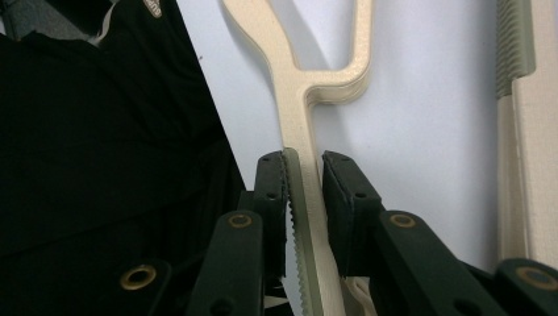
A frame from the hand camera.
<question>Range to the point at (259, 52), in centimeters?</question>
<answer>10 cm.</answer>
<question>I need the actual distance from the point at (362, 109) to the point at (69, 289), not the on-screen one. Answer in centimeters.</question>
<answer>19 cm.</answer>
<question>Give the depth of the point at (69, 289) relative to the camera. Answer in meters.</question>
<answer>0.16 m.</answer>
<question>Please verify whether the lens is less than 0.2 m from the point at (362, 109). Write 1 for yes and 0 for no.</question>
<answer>1</answer>
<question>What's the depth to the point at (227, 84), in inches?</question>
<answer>5 in.</answer>
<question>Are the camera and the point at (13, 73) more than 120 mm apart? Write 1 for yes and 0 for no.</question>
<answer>1</answer>
